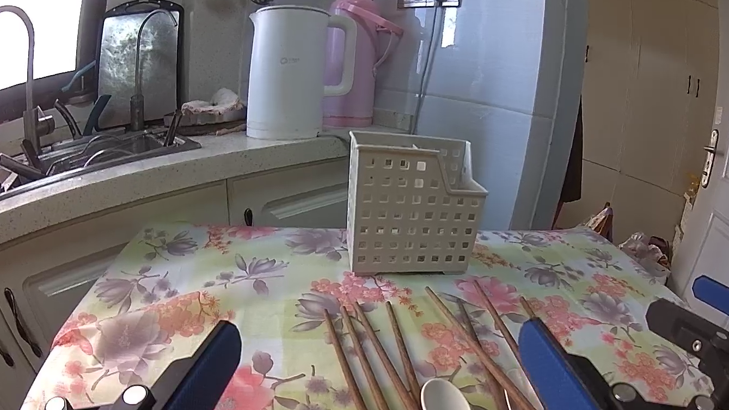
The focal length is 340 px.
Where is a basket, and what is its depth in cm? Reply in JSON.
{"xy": [416, 203], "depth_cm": 34.8}
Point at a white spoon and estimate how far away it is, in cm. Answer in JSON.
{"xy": [446, 408], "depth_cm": 21.4}
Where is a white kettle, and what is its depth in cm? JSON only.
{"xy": [289, 46], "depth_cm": 51.2}
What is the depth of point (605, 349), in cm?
28.3
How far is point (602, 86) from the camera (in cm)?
176.2
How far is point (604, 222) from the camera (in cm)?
149.3
